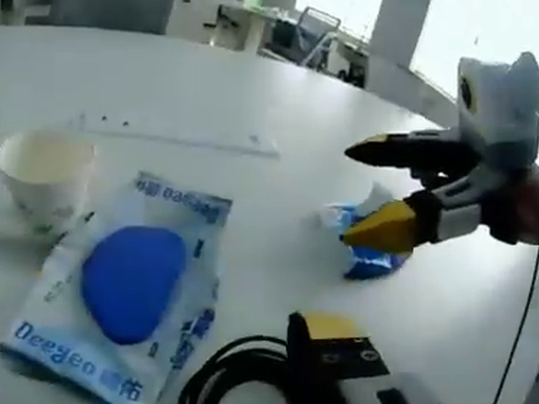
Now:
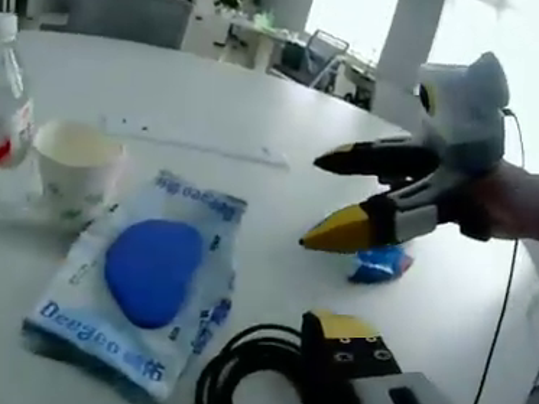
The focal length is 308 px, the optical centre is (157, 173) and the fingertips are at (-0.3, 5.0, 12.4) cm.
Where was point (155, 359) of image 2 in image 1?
[133, 378]
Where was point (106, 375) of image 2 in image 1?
[85, 395]
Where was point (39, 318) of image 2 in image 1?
[13, 340]
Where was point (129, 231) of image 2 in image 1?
[107, 241]
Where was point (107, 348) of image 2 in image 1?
[83, 369]
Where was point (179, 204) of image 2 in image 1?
[160, 207]
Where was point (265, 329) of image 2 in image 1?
[252, 341]
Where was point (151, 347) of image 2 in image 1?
[129, 364]
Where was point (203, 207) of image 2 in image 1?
[185, 209]
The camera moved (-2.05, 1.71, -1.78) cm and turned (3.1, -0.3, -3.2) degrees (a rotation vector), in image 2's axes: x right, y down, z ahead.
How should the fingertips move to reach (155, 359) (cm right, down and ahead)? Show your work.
Match in image 1: (133, 378)
Lens distortion: too large to triangulate
Estimated depth: about 17.9 cm
Right of the camera: about -0.1 cm
Down from the camera: about 12.4 cm
From the fingertips = (right, down, depth) - fingertips = (-0.1, 12.4, 17.9) - (-0.3, 5.0, 12.4) = (0.2, 7.4, 5.5) cm
Between the fingers? no
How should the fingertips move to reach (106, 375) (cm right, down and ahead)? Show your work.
Match in image 1: (85, 395)
Lens distortion: too large to triangulate
Estimated depth: about 17.3 cm
Right of the camera: about -3.5 cm
Down from the camera: about 13.6 cm
From the fingertips = (right, down, depth) - fingertips = (-3.5, 13.6, 17.3) - (-0.3, 5.0, 12.4) = (-3.2, 8.6, 4.9) cm
Between the fingers? no
